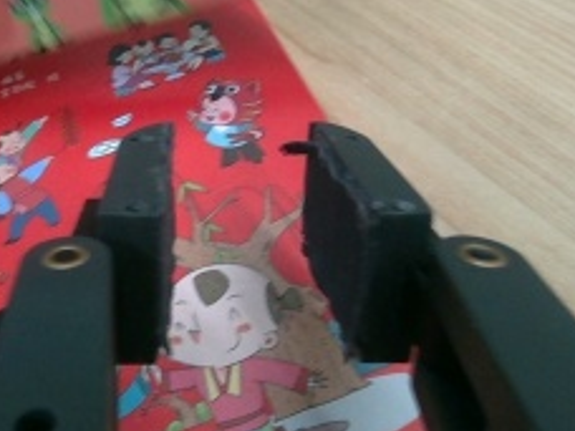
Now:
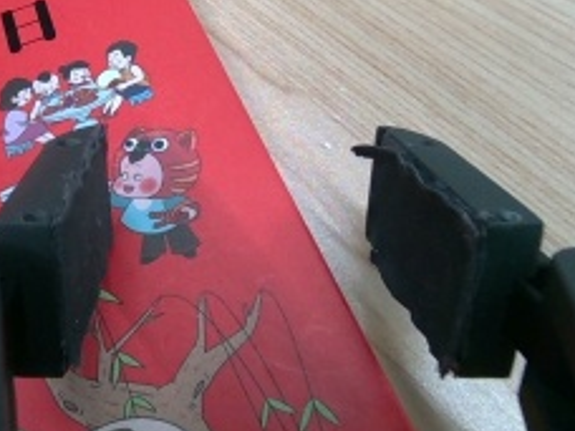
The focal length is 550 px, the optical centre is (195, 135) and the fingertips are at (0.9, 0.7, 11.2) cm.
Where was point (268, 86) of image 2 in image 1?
[311, 58]
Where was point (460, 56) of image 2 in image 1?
[458, 38]
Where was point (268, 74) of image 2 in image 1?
[311, 49]
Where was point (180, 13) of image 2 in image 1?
[245, 2]
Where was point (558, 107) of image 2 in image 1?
[533, 75]
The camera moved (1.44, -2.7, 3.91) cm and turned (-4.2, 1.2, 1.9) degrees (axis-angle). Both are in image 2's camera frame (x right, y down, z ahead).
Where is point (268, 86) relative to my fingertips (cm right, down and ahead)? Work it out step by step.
Match in image 1: (311, 58)
Lens distortion: small
Without the rotation = (311, 58) rotated by (4.2, -1.2, -1.9) degrees = (297, 13)
Parallax in y = 13 − 86 = -73 px
Pixels from centre = 13 − 135 = -122 px
Depth = (focal length × move down − pixels from centre × move ahead) ÷ parallax = (550 × (-2.7) − (-122) × 3.91) ÷ (-73) = (-1485 − (-477.02)) ÷ (-73) = -1007.98 ÷ (-73) = 13.8 cm
Right of the camera = (x − centre x) × depth ÷ focal length = (268 − 195) × 13.8 ÷ 550 = 1.8 cm
Down from the camera = (y − centre y) × depth ÷ focal length = (86 − 135) × 13.8 ÷ 550 = -1.2 cm
Offset = (right, down, depth) − fingertips = (1.8, -1.2, 13.8) − (0.9, 0.7, 11.2) = (0.9, -1.9, 2.6) cm
Is that point where the fingertips would close? no
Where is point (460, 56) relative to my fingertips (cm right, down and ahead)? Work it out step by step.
Match in image 1: (458, 38)
Lens distortion: small
Without the rotation = (458, 38) rotated by (4.2, -1.2, -1.9) degrees = (444, -12)
Parallax in y = -12 − 56 = -68 px
Pixels from centre = -12 − 135 = -147 px
Depth = (focal length × move down − pixels from centre × move ahead) ÷ parallax = (550 × (-2.7) − (-147) × 3.91) ÷ (-68) = (-1485 − (-574.77)) ÷ (-68) = -910.23 ÷ (-68) = 13.4 cm
Right of the camera = (x − centre x) × depth ÷ focal length = (460 − 195) × 13.4 ÷ 550 = 6.5 cm
Down from the camera = (y − centre y) × depth ÷ focal length = (56 − 135) × 13.4 ÷ 550 = -1.9 cm
Offset = (right, down, depth) − fingertips = (6.5, -1.9, 13.4) − (0.9, 0.7, 11.2) = (5.6, -2.6, 2.2) cm
Is that point where the fingertips would close? no
